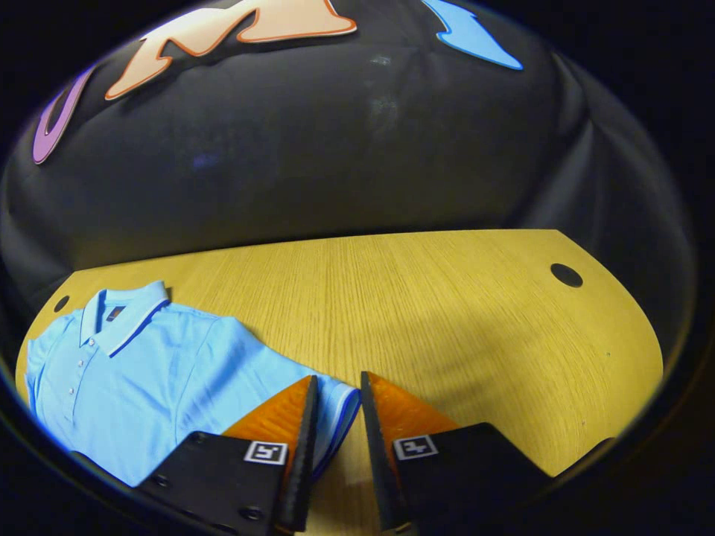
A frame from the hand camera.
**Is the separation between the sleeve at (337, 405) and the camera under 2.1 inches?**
no

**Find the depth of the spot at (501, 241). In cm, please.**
30.1 centimeters

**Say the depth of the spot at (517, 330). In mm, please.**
164 millimeters

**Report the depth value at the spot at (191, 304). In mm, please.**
204 millimeters

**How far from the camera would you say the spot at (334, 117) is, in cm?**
23.0 centimeters

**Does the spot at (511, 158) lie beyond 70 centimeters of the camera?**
no

